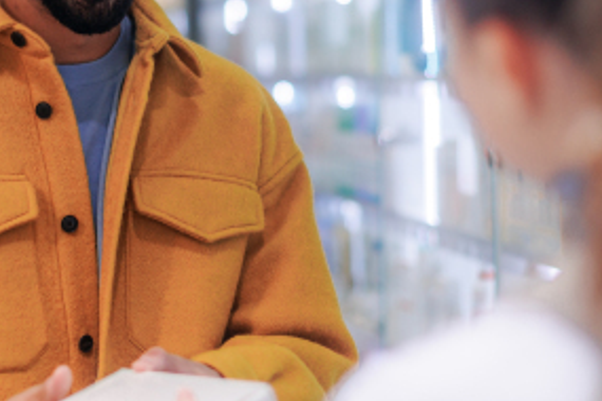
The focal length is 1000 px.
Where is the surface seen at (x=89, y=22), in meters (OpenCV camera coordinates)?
(-0.32, -0.27, 1.47)

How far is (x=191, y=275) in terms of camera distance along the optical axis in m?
1.49

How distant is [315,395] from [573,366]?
852 millimetres

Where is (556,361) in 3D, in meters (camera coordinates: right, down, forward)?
(0.16, 0.10, 0.66)

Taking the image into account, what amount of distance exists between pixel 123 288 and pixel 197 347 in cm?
14

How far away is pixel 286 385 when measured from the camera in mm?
1422

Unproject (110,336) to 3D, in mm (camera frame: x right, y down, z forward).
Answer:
(-268, 192, 1414)

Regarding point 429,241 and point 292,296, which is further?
point 429,241

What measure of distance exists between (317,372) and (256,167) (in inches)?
12.8

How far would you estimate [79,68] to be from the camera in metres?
1.54

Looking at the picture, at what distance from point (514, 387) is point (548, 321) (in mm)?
55

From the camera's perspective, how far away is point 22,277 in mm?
1383

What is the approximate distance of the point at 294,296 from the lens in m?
1.56

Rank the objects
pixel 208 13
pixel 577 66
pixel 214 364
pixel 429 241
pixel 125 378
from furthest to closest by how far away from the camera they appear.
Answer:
1. pixel 208 13
2. pixel 429 241
3. pixel 214 364
4. pixel 125 378
5. pixel 577 66

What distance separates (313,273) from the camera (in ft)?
5.23

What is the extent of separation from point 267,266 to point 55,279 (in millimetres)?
337

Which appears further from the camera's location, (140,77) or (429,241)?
(429,241)

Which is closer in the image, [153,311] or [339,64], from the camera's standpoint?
[153,311]

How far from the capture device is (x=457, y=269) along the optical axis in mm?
2998

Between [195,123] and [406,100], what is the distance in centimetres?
182

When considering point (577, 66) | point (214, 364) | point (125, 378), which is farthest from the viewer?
point (214, 364)

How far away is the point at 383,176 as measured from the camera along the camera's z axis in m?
3.32

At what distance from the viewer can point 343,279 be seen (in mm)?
3777
